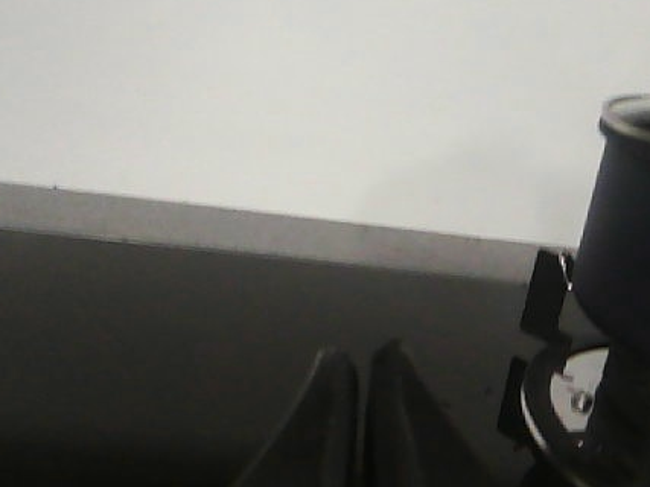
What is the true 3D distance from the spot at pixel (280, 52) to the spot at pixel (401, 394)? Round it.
Around 46 centimetres, point to point.
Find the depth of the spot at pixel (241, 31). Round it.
Somewhere near 52 centimetres.
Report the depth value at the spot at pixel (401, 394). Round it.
Approximately 10 centimetres.
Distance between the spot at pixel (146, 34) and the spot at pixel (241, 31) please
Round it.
About 6 centimetres apart.
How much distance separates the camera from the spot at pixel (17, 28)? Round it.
Roughly 52 centimetres.
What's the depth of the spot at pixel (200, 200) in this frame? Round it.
I'd say 57 centimetres.
